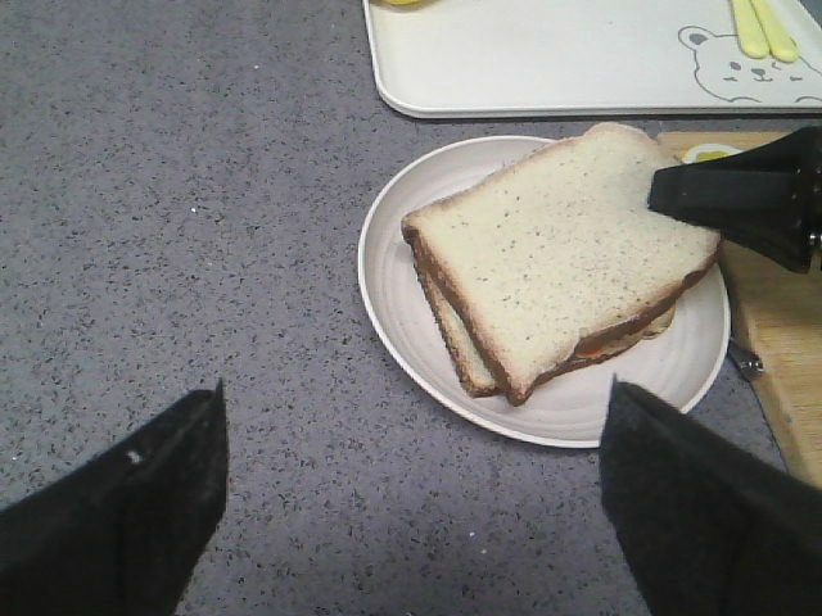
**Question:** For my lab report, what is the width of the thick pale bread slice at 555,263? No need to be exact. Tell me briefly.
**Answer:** 11 cm

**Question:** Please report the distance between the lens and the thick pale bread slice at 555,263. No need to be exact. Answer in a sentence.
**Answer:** It's about 31 cm away.

